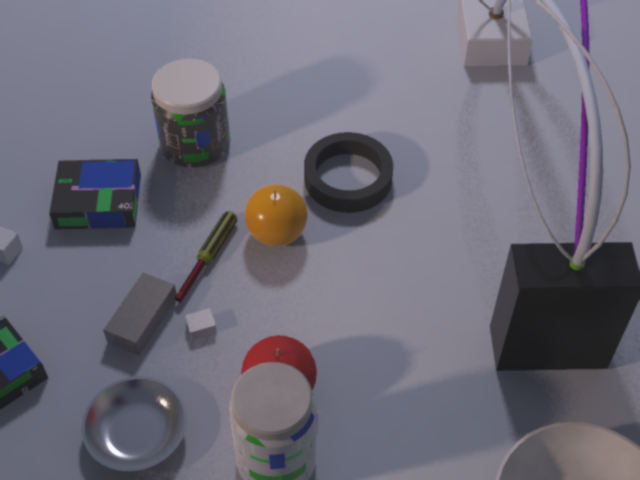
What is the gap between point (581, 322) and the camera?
91.8 centimetres

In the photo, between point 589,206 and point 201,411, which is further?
point 201,411

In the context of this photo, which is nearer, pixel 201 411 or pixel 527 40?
pixel 201 411

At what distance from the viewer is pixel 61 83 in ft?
4.059

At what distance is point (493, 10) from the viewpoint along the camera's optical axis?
1.241 metres

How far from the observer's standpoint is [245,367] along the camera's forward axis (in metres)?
0.932

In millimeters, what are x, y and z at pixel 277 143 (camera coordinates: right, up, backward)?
(-51, 115, -1176)

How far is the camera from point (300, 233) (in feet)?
3.488

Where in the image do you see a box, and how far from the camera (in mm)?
(95,194), 1089 mm

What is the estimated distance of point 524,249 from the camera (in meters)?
0.900

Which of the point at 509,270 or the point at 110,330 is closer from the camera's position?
the point at 509,270

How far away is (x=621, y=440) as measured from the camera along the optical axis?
0.905 metres

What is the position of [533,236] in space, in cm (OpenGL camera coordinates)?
(23.6, 0.4, -109.2)

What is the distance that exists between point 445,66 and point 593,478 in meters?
0.566

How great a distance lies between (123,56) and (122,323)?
424 mm

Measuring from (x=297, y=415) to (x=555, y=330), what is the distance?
0.270 metres

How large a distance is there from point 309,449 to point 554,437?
0.759 feet

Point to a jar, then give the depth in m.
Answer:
[273,423], 0.816 m

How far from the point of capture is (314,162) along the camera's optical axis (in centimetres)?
112.6
